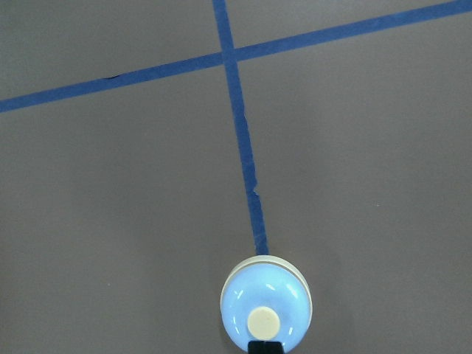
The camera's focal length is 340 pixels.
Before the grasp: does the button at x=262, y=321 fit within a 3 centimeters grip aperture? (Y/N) Y
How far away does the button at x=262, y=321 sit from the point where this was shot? The button at x=262, y=321 sits about 19.7 centimeters away.
